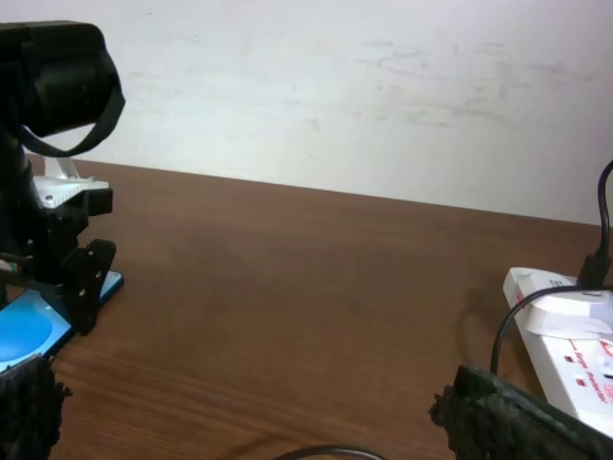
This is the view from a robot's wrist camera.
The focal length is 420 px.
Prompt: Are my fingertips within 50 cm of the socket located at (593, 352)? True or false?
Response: True

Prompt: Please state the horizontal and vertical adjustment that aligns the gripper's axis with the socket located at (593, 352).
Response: Right 25.0 cm; down 13.9 cm

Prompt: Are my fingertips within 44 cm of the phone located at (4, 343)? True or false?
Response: True

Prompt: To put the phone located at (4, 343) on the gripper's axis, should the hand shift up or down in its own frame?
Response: Down

